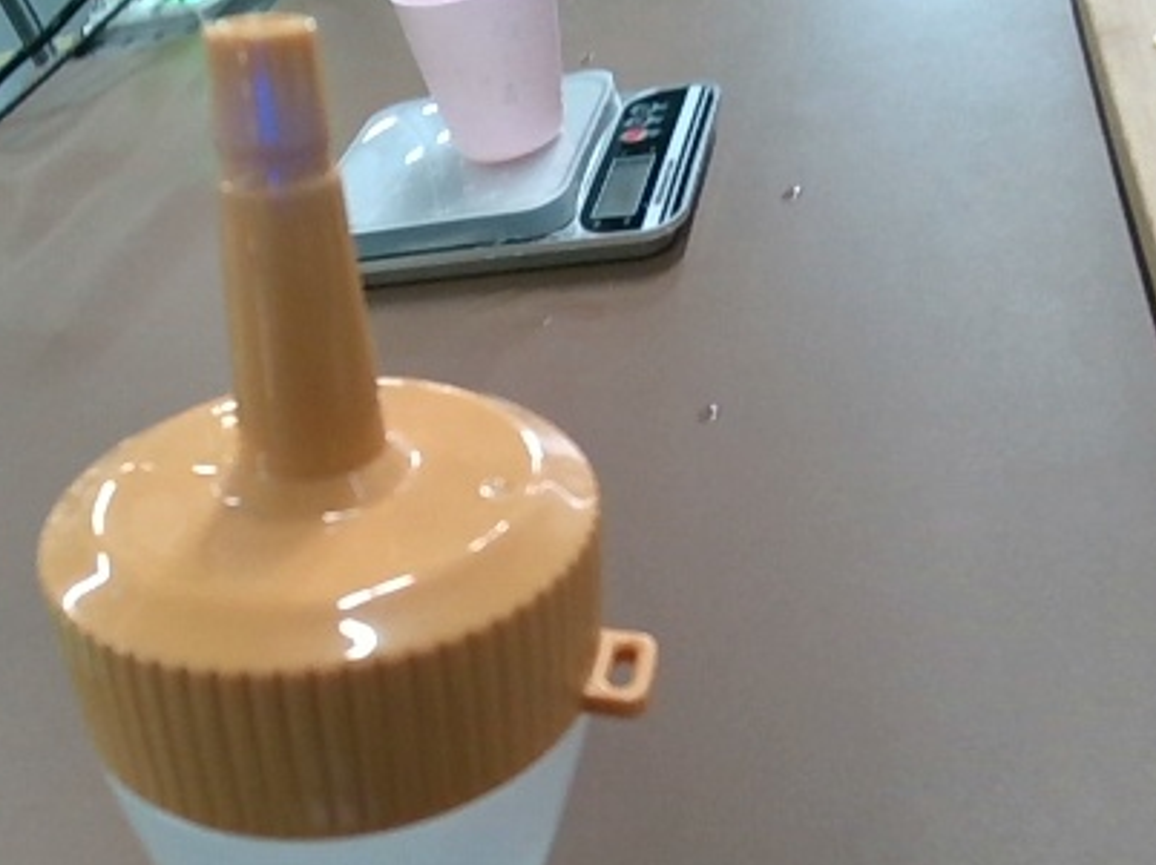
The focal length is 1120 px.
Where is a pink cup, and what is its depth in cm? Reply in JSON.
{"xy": [478, 4], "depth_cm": 48.1}
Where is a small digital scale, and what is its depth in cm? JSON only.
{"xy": [613, 191], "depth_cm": 53.2}
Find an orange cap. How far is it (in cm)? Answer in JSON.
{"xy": [320, 587], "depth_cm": 8.6}
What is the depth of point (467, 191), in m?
0.54
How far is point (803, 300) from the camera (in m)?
0.46
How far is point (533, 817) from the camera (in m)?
0.10
